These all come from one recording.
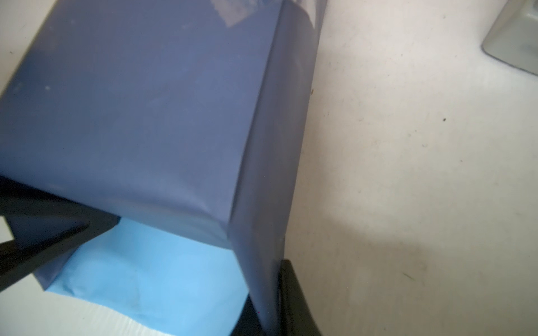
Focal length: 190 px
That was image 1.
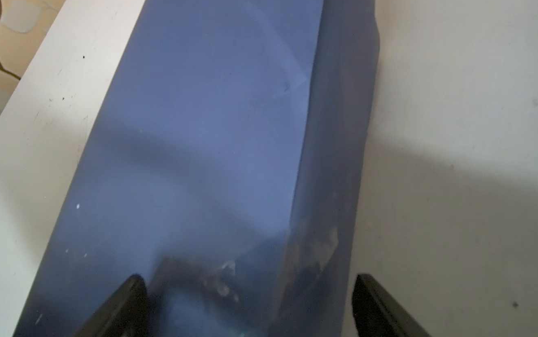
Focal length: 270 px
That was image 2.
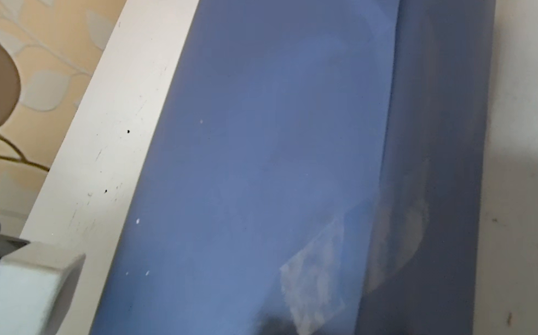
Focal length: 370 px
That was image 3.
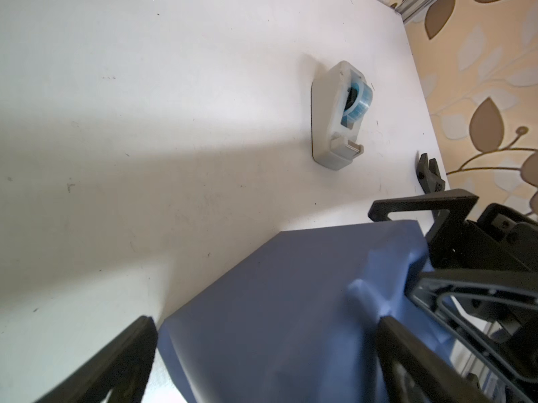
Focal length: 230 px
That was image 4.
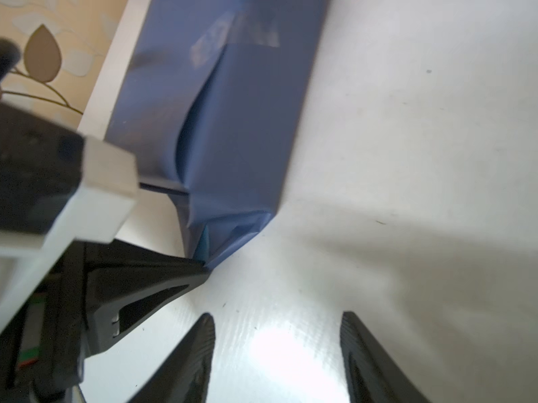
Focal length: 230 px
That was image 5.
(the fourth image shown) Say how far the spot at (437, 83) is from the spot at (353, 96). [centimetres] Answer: 46.7
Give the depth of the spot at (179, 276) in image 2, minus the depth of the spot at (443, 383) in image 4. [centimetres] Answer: 3.9
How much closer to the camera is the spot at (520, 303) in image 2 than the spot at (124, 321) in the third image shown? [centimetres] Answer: 3.7
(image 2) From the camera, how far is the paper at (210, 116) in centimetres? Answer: 10.6
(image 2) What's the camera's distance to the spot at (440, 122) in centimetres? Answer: 13.9
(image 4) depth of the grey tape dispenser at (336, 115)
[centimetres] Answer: 27.1
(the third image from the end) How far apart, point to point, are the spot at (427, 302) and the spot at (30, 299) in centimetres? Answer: 14.9
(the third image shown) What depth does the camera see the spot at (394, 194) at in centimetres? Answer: 9.2
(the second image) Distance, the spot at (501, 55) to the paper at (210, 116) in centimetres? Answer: 14.1
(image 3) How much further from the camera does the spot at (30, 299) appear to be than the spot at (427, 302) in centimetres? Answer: 6.5
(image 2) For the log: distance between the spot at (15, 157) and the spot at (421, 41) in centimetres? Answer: 49.1
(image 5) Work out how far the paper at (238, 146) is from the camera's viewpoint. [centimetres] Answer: 12.6
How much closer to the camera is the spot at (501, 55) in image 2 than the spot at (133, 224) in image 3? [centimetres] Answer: 3.9
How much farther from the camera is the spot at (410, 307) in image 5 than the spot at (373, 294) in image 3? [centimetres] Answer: 2.1
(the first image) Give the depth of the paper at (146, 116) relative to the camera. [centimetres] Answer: 6.5
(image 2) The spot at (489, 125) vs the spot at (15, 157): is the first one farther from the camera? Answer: Nope.
